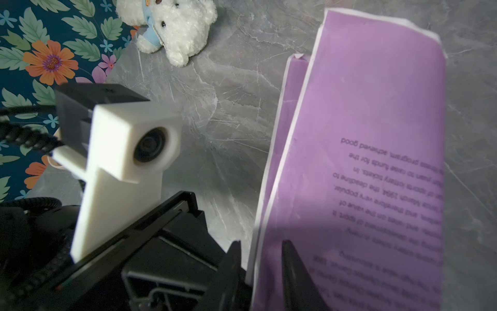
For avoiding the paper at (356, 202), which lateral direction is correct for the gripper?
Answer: Left
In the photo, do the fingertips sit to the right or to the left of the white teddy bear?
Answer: Right
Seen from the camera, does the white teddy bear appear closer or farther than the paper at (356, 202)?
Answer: Farther
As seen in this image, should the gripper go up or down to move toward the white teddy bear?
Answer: Up
